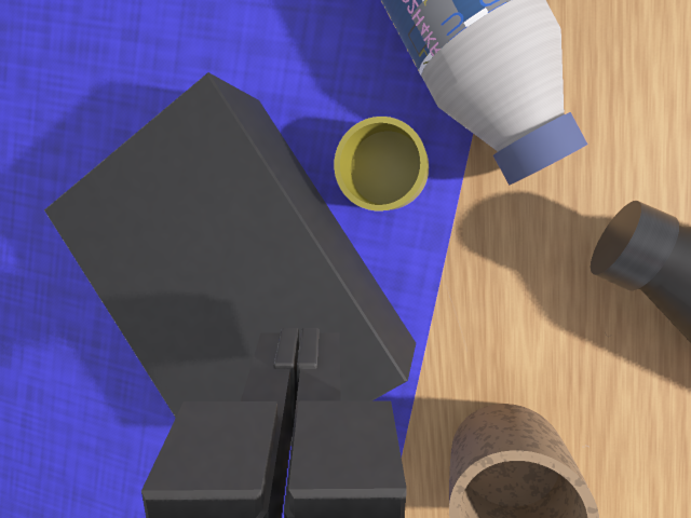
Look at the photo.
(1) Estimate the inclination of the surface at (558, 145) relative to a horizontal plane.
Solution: 13 deg
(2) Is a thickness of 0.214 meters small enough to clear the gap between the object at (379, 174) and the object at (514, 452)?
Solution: no
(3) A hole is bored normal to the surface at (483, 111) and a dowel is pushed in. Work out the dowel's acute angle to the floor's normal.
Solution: 48 deg
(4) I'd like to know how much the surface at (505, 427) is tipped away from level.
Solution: 89 deg
